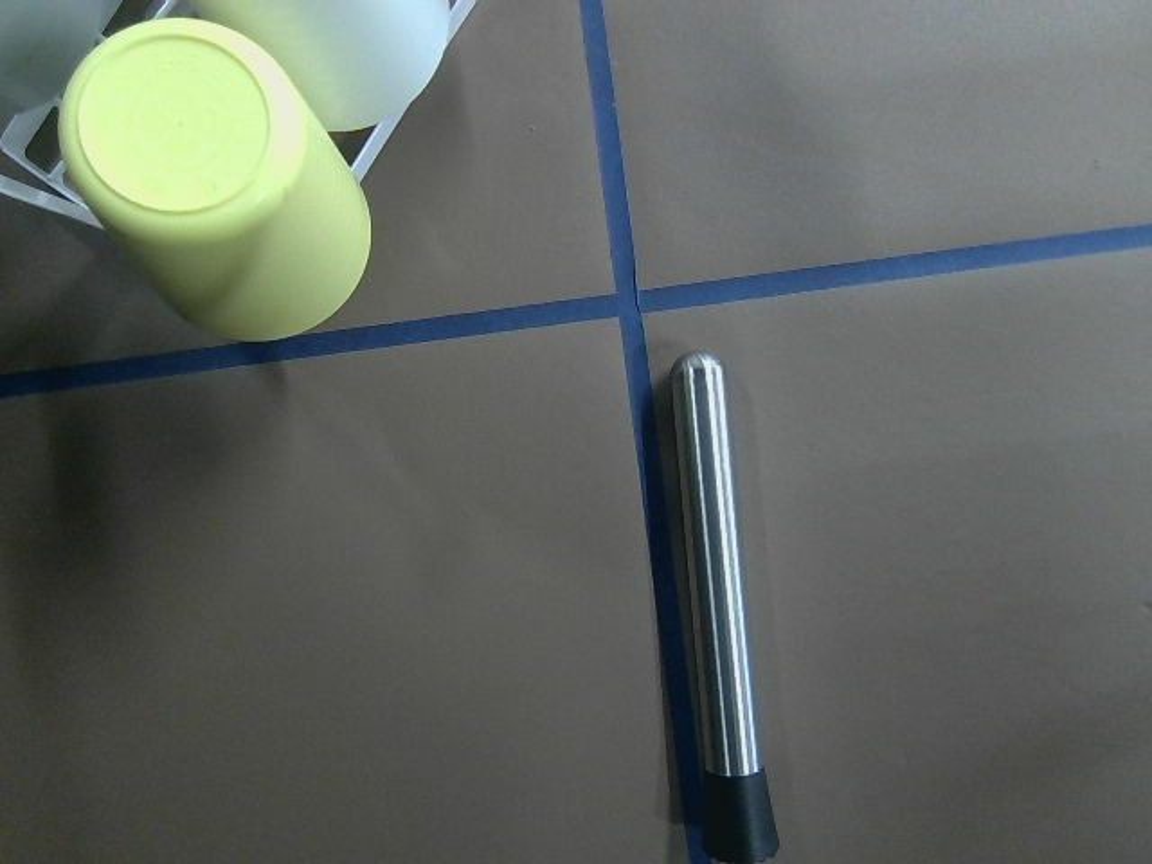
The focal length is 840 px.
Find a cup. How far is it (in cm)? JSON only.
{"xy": [198, 153], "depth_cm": 20.0}
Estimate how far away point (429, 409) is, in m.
0.356
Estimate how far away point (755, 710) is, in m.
0.349
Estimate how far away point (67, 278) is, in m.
0.354
